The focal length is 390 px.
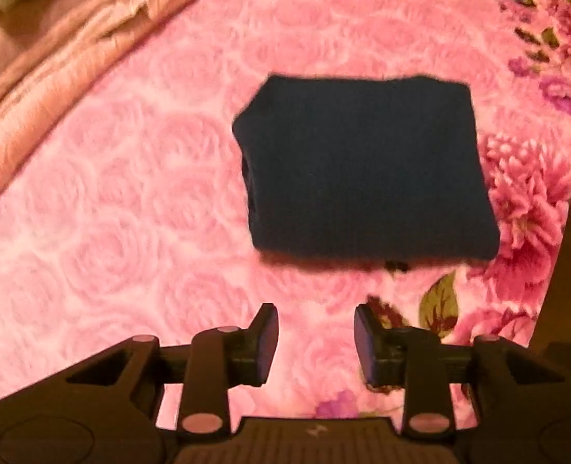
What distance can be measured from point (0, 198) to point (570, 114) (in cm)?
93.0

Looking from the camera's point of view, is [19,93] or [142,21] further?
[142,21]

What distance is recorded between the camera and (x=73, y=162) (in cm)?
50.5

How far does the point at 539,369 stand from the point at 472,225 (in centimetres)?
36.0

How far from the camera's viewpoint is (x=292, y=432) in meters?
0.061

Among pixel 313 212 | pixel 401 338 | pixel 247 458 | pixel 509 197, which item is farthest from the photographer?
pixel 509 197

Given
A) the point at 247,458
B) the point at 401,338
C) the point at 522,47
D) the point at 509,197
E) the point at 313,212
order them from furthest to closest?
the point at 522,47, the point at 509,197, the point at 313,212, the point at 401,338, the point at 247,458

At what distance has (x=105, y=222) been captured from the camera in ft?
1.530

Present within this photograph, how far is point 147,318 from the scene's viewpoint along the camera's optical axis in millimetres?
413

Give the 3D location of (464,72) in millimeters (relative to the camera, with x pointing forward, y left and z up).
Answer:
(536, -282, 256)

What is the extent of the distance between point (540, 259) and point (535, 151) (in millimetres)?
173

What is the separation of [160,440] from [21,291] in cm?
50.0

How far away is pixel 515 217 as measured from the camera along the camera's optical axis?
1.410 ft

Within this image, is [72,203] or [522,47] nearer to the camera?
[72,203]

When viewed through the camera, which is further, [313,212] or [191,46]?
[191,46]

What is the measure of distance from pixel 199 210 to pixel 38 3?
44.8 centimetres

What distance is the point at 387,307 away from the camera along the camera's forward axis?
1.312ft

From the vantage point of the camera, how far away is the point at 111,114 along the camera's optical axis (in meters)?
0.536

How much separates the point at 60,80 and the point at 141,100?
0.474ft

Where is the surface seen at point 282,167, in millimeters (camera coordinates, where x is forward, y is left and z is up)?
(384, 4, 64)

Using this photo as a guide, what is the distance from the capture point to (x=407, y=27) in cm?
58.7

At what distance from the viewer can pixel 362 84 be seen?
447 millimetres

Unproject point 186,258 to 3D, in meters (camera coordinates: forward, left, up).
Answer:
(0.443, 0.115, -0.031)
